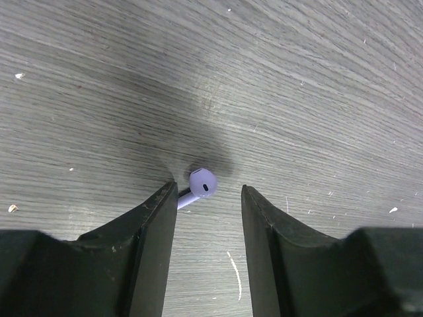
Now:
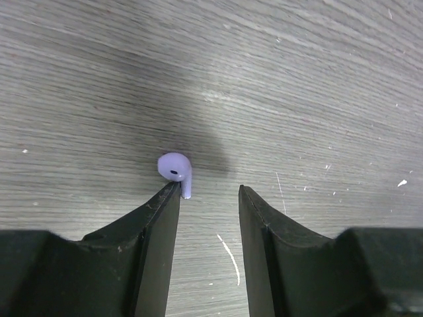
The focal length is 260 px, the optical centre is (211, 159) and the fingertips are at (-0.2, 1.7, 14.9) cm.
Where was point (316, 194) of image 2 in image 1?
[318, 217]
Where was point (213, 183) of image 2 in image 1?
[230, 204]
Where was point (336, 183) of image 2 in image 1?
[337, 208]
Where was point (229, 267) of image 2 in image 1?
[233, 282]
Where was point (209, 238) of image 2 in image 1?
[219, 254]
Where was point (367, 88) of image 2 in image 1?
[370, 126]
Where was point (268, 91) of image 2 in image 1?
[288, 126]
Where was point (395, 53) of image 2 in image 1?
[396, 98]
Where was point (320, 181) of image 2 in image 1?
[323, 205]
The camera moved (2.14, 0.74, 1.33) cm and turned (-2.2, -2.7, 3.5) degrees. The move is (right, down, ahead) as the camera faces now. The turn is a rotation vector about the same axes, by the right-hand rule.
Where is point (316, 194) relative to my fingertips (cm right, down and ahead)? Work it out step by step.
In image 1: (318, 217)
Lens distortion: small
Without the rotation = (318, 217) rotated by (2.2, 2.7, -3.5) degrees = (335, 201)
Shift in x = 335 - 316 = 19 px
Pixels from centre = 335 - 211 = 124 px
Depth = (focal length * move right - pixels from centre * move ahead) / shift = (260 * 2.14 - 124 * 1.33) / 19 = (556.4 - 164.92) / 19 = 391.48 / 19 = 20.6 cm
Right of the camera = (x - centre x) * depth / focal length = (316 - 211) * 20.6 / 260 = 8.3 cm
Down from the camera = (y - centre y) * depth / focal length = (194 - 159) * 20.6 / 260 = 2.8 cm
From the fingertips = (right, down, depth) - fingertips = (8.3, 2.8, 20.6) - (-0.2, 1.7, 14.9) = (8.5, 1.1, 5.7) cm
Between the fingers? no
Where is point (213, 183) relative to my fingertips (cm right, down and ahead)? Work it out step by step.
In image 1: (230, 204)
Lens distortion: small
Without the rotation = (230, 204) rotated by (2.2, 2.7, -3.5) degrees = (245, 192)
Shift in x = 245 - 213 = 32 px
Pixels from centre = 245 - 211 = 34 px
Depth = (focal length * move right - pixels from centre * move ahead) / shift = (260 * 2.14 - 34 * 1.33) / 32 = (556.4 - 45.22) / 32 = 511.18 / 32 = 16.0 cm
Right of the camera = (x - centre x) * depth / focal length = (213 - 211) * 16.0 / 260 = 0.1 cm
Down from the camera = (y - centre y) * depth / focal length = (183 - 159) * 16.0 / 260 = 1.5 cm
From the fingertips = (right, down, depth) - fingertips = (0.1, 1.5, 16.0) - (-0.2, 1.7, 14.9) = (0.3, -0.2, 1.1) cm
Between the fingers? maybe
